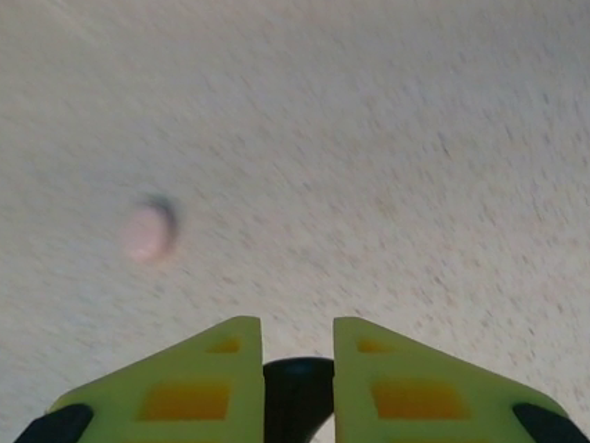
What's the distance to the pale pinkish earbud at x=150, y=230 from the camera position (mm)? 445 millimetres
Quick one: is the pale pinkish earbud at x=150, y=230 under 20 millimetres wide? no
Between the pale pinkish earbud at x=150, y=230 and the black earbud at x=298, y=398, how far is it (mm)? 375 millimetres
